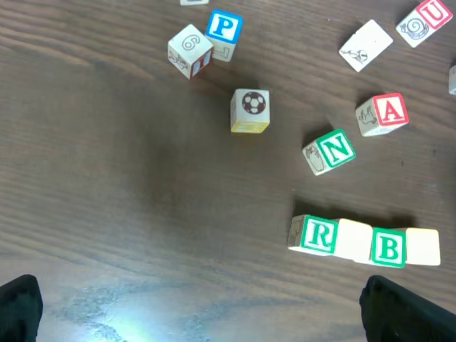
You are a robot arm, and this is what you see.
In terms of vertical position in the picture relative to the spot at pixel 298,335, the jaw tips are further up.
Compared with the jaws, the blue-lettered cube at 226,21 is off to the right.
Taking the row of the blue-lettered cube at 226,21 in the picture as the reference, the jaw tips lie below it.
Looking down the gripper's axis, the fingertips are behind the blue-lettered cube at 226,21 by 10.2 in.
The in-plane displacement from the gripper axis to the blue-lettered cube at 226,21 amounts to 1.0 in right and 2.9 in up.
